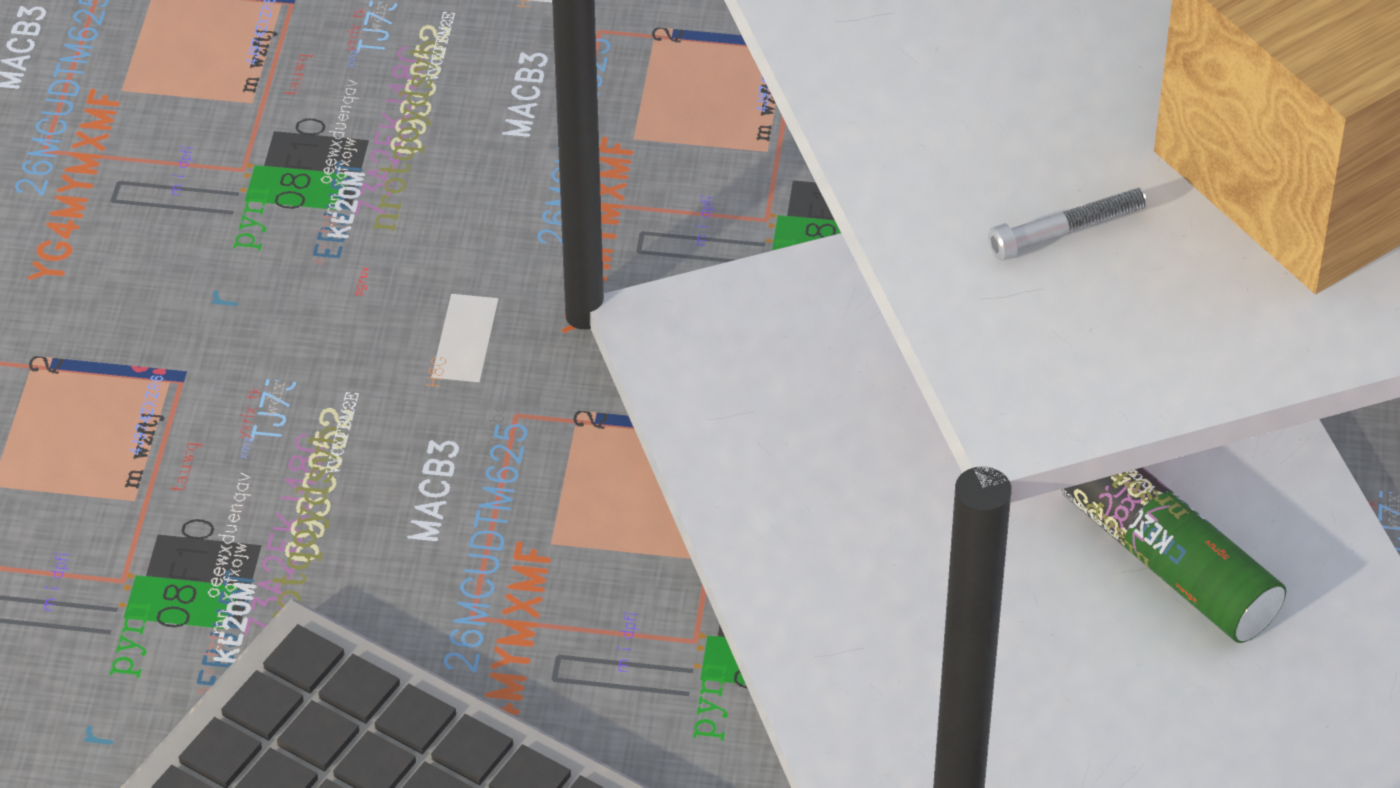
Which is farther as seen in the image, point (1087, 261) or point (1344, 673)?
point (1344, 673)

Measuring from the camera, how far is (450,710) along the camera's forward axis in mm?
1079

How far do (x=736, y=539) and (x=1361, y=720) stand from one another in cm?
18.4

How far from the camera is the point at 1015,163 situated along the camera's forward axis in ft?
2.913

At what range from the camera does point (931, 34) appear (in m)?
0.915

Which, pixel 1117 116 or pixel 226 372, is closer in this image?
pixel 1117 116

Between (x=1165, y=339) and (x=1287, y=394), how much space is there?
0.029 m

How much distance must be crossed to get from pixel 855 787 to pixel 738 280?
0.624 ft

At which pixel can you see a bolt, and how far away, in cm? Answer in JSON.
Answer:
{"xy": [1062, 222], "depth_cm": 86.8}

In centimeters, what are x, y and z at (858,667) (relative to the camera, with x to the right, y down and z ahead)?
(4.4, 7.6, 110.0)

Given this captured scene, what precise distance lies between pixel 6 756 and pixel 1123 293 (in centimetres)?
38.5

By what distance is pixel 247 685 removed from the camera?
108.5cm

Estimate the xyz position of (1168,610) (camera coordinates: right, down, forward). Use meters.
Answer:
(0.132, 0.061, 1.113)

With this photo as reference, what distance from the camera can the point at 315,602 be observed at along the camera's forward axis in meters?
1.125

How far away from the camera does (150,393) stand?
1177 millimetres

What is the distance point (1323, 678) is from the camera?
3.600 feet

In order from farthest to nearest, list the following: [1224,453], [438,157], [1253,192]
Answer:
[438,157] → [1224,453] → [1253,192]

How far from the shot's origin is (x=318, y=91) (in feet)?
4.137
